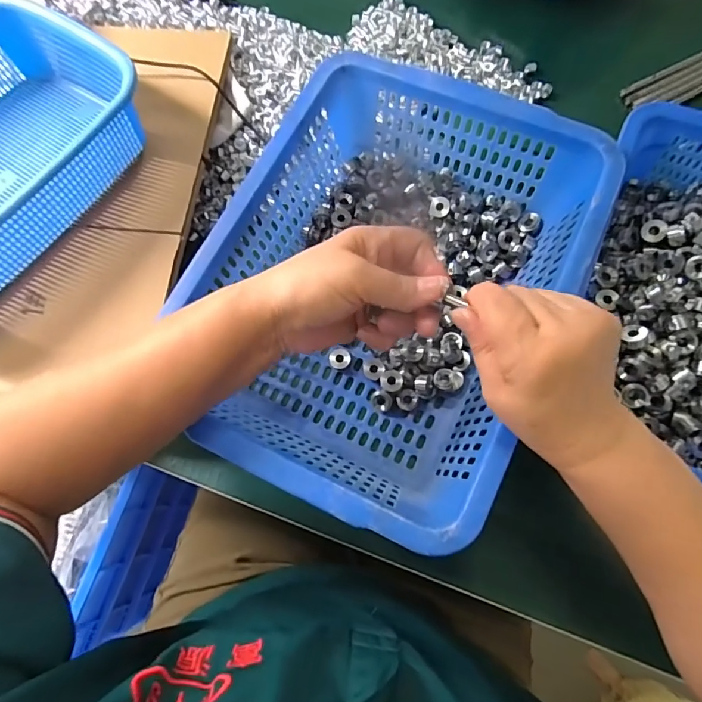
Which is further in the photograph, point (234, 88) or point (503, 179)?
point (234, 88)

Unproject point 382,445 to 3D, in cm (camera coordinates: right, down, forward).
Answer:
(2.9, 8.6, 41.7)

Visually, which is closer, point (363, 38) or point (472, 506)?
point (472, 506)

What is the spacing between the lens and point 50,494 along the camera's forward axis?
264mm

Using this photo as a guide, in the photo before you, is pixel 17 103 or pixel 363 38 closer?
pixel 17 103

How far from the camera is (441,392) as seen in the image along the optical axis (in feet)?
1.39

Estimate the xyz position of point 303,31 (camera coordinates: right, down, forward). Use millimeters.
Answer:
(-56, -374, 538)

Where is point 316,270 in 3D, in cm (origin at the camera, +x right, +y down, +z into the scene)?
(-2.0, -4.7, 27.1)

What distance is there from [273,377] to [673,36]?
59.7 cm

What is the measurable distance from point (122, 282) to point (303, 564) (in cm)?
34.1

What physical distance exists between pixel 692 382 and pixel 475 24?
0.49 meters

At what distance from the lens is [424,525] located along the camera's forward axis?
0.961ft

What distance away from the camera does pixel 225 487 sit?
1.359 ft

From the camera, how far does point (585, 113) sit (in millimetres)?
511

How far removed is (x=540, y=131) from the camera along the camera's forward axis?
1.268 feet

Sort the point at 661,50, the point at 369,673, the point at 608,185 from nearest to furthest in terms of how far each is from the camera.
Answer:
1. the point at 369,673
2. the point at 608,185
3. the point at 661,50

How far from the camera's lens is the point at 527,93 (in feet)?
1.70

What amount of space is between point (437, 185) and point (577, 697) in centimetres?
117.0

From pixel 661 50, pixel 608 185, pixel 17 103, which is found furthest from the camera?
pixel 661 50

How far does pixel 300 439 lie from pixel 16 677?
232mm

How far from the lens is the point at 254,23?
1.785 feet

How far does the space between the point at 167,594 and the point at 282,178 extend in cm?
45.8

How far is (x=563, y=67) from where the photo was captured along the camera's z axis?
52.8 centimetres
